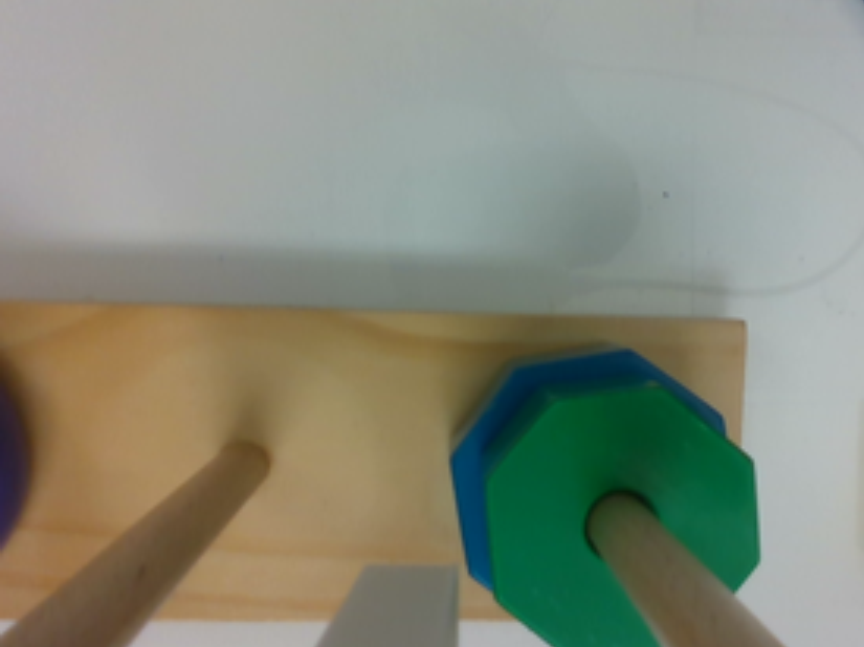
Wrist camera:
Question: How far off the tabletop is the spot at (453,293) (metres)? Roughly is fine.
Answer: about 0.00 m

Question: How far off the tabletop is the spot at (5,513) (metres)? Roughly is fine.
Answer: about 0.03 m

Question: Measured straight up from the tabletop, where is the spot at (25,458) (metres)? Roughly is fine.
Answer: about 0.02 m

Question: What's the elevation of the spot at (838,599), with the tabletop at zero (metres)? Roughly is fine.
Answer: about 0.00 m

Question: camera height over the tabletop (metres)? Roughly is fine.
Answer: about 0.28 m

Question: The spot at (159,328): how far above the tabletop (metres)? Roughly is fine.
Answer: about 0.02 m

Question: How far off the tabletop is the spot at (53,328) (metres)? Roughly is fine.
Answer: about 0.02 m

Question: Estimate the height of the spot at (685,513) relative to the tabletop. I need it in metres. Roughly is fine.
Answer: about 0.08 m

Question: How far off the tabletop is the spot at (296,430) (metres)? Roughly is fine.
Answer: about 0.02 m

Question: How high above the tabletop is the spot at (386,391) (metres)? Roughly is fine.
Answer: about 0.02 m

